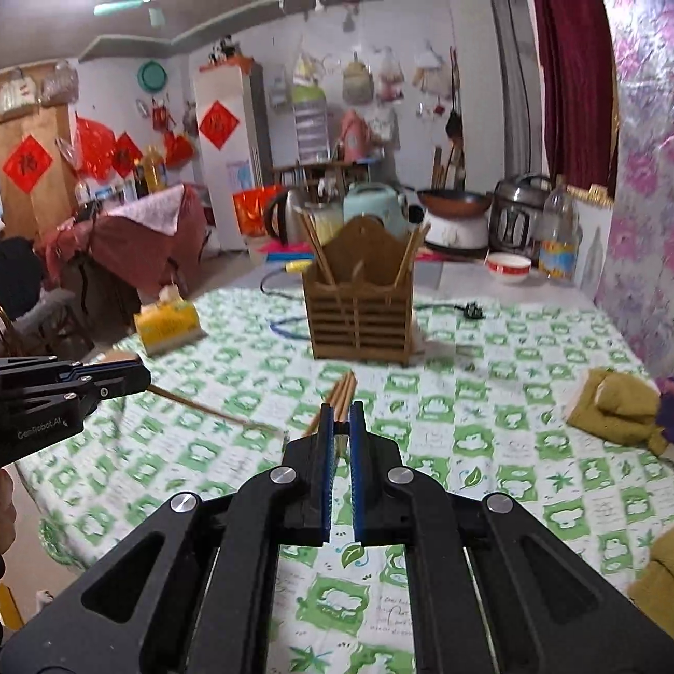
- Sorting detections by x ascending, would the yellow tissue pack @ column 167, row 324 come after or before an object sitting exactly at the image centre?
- Before.
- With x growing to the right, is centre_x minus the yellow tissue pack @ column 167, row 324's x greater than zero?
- Yes.
